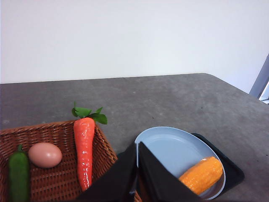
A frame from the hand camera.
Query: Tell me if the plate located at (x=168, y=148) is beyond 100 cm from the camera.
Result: no
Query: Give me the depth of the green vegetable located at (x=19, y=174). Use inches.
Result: Estimated at 11.7 in.
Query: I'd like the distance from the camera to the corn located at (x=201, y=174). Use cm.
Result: Estimated at 37.1 cm.
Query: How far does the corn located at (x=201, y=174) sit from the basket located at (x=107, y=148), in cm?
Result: Around 18.8 cm.
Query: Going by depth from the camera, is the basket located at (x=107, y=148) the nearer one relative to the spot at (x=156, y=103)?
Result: yes
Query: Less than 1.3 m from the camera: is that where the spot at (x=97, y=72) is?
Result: yes
